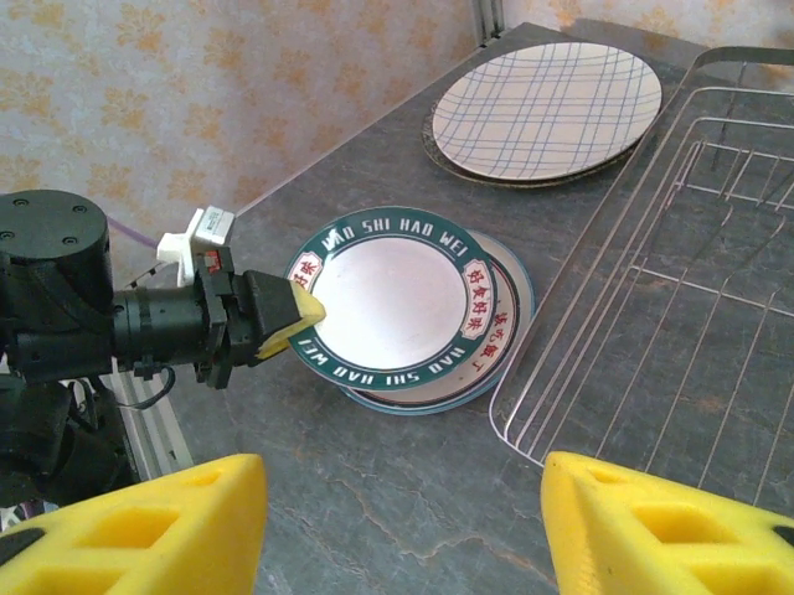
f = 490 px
Query: How far in the gripper's pointing direction does the dish rack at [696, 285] lie beyond the fingertips?
[A] 0.652 m
[B] 0.303 m
[C] 1.404 m
Result: [B]
Query: How far forward must the end effector still travel before its fingertips draw even with the green-rimmed plate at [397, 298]?
[A] 0.154 m
[B] 0.302 m
Result: [B]
Query: Is the dish rack to your left, gripper-wise?
[A] Yes
[B] No
Result: [B]
